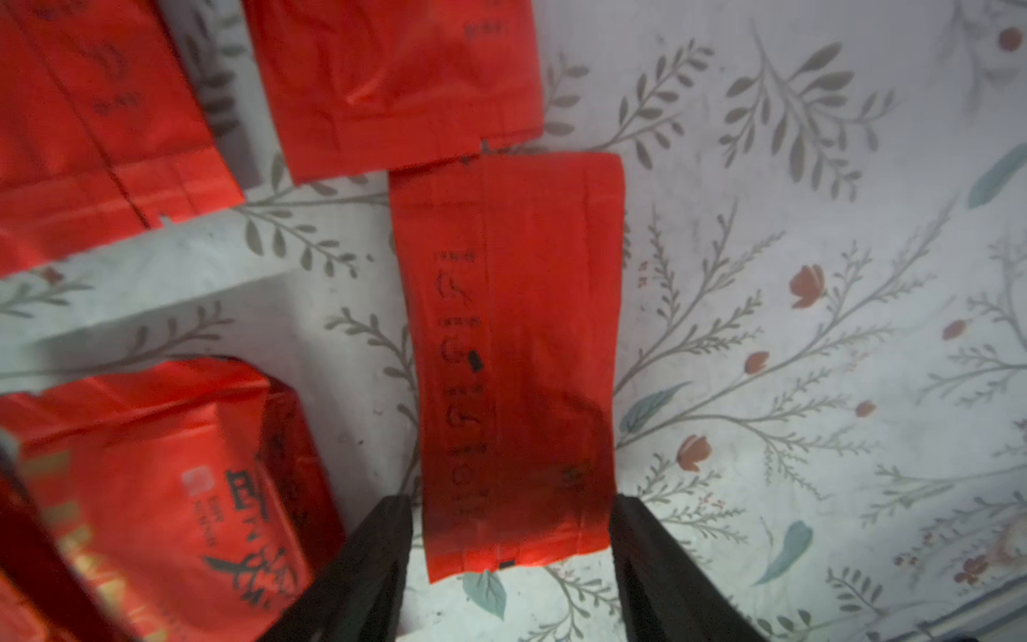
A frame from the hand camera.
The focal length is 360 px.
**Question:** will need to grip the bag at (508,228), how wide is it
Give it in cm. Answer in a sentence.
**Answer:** To fit around the bag at (508,228), the fingers should spread 5 cm.

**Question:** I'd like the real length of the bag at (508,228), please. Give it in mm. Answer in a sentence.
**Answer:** The real-world length of the bag at (508,228) comes to approximately 99 mm.

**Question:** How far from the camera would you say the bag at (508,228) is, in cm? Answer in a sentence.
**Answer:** The camera sees the bag at (508,228) at a depth of 8 cm.

